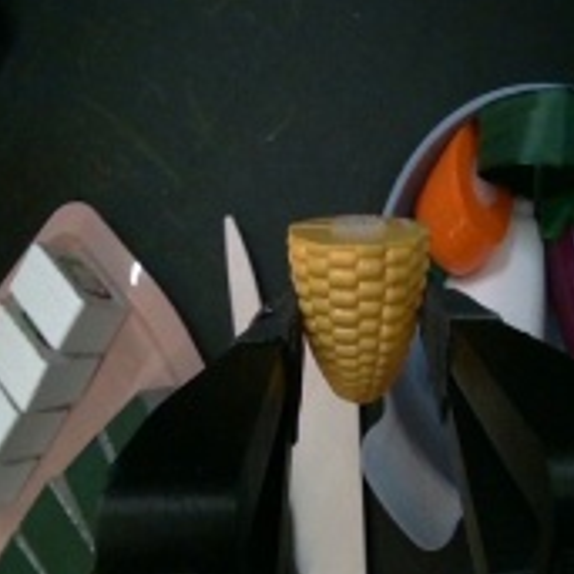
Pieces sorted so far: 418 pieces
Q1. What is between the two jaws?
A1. a toy corn piece

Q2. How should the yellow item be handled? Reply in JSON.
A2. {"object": "yellow item", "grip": "hold firmly by both sides", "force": "moderate", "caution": "its tapered shape may slip"}

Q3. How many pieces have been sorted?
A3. 418 pieces

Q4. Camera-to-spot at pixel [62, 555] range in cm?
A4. 23.3 centimetres

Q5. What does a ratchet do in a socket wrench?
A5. It lets the handle swing back freely while turning the fastener in only one direction.

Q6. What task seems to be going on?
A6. picking and placing toy food

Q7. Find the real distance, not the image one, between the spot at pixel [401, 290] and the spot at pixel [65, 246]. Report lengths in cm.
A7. 20.3 centimetres

